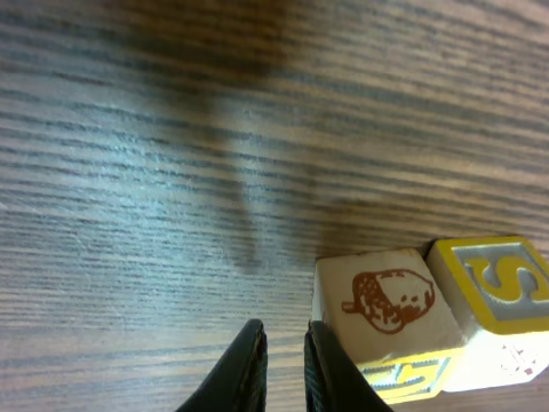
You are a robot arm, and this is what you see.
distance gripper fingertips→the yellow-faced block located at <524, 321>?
5.8 cm away.

